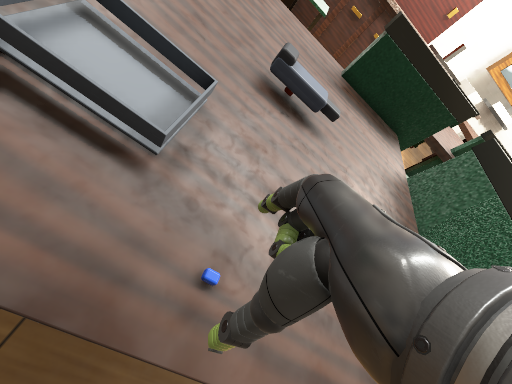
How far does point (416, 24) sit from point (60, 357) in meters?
5.36

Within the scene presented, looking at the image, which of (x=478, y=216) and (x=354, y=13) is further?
(x=354, y=13)

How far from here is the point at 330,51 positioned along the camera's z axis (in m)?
3.21

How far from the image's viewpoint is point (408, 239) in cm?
7.6

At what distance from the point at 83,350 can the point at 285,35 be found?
1086mm

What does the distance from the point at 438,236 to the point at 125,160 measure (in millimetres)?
711

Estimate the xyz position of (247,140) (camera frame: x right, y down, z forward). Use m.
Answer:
(-0.013, -0.079, 0.340)

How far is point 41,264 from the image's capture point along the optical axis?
15.7 centimetres

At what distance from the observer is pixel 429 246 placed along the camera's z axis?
0.244ft

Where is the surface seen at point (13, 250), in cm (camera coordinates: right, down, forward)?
(-16.5, 4.0, 15.2)

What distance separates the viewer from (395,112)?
2.628 feet

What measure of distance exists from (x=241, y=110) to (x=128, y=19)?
17.7 centimetres

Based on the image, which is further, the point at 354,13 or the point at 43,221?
the point at 354,13

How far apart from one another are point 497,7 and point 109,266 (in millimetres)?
5469

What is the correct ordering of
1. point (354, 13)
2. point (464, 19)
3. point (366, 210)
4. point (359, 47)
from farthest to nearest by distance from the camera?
point (464, 19)
point (359, 47)
point (354, 13)
point (366, 210)

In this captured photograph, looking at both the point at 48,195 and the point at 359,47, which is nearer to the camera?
the point at 48,195

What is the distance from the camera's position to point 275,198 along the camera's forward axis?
0.590 ft

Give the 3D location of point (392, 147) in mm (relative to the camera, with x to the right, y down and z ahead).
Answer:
(463, -151, 757)

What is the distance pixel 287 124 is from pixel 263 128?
0.07 m

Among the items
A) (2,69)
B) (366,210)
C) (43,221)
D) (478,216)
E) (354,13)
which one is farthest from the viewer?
(354,13)

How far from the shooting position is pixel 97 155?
208 millimetres

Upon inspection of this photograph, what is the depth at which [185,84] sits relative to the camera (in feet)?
1.01

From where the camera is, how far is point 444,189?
63.4 centimetres
